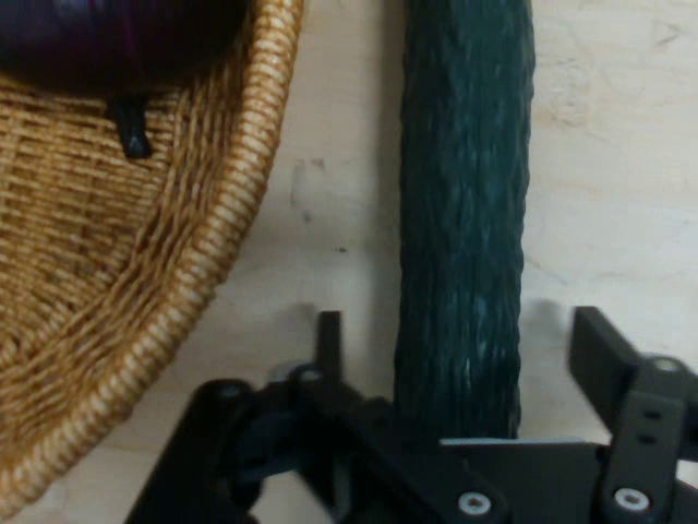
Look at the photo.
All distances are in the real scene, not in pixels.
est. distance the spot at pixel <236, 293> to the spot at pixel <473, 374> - 8.2 centimeters
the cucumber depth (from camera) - 18.8 centimeters
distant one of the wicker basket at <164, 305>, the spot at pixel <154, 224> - The spot at pixel <154, 224>
